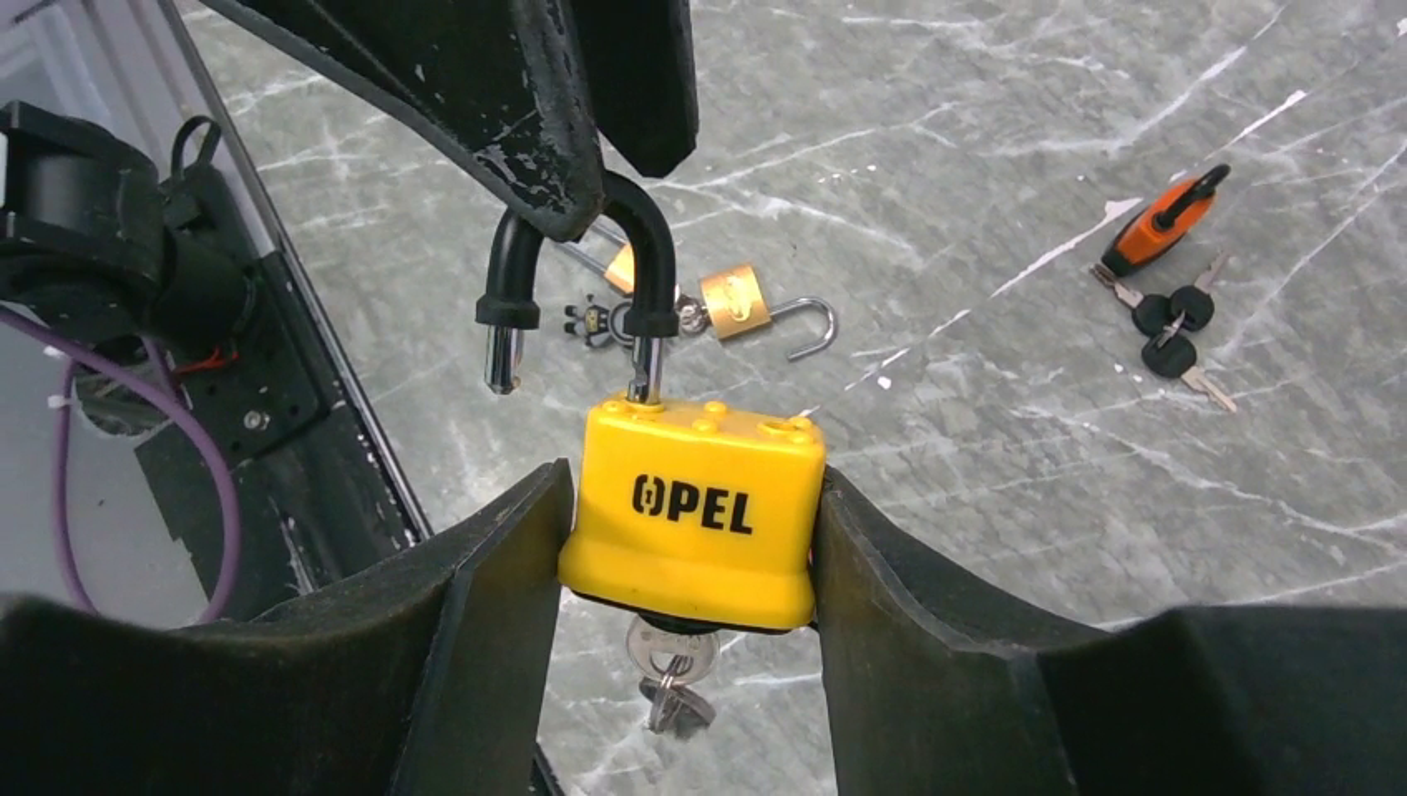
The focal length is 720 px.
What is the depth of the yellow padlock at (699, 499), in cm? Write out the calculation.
Actual size ≈ 4.1 cm
Edges: (681, 621), (715, 401)
Size in the image = sqrt((715 - 681)^2 + (621 - 401)^2) = 223 px
Depth = focal length * actual size / size in the image = 720 * 4.1 / 223 = 13.2 cm
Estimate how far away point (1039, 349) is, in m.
0.383
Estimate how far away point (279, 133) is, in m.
0.471
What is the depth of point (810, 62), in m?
0.436
